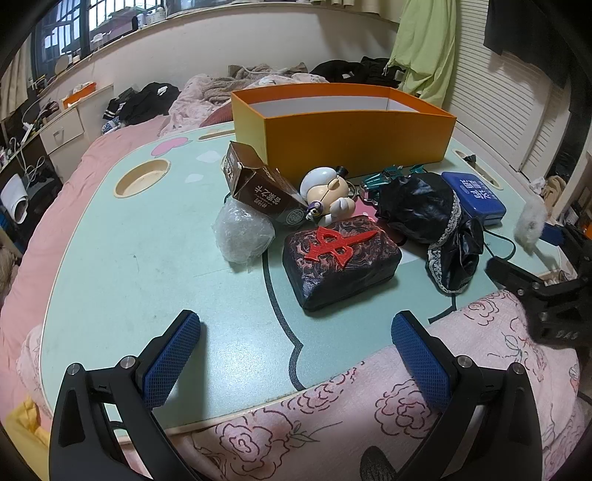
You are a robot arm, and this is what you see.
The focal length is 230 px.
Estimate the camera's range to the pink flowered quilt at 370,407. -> 0.076 m
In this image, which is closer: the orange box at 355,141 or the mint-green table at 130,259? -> the mint-green table
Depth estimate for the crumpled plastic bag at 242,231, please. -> 0.117 m
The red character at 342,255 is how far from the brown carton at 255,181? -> 0.057 m
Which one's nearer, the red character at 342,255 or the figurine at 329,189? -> the red character
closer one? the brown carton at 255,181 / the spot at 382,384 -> the spot at 382,384
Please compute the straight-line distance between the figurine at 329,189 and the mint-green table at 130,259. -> 0.152 m
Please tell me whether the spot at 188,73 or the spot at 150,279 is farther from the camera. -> the spot at 188,73
